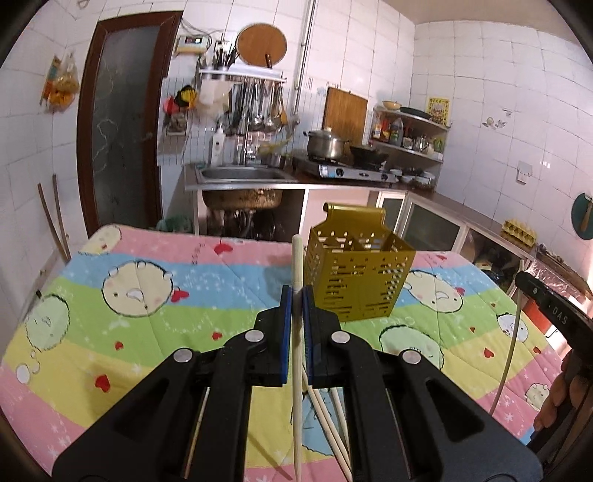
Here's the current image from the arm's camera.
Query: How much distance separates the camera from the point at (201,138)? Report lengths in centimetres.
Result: about 133 cm
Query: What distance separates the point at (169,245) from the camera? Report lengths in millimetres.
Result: about 446 mm
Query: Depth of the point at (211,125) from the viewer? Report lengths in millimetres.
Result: about 1316 mm
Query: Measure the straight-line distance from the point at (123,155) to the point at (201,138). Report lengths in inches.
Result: about 22 in
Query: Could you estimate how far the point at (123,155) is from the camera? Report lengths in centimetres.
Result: about 113 cm
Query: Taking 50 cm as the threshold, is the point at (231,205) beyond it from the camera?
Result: yes
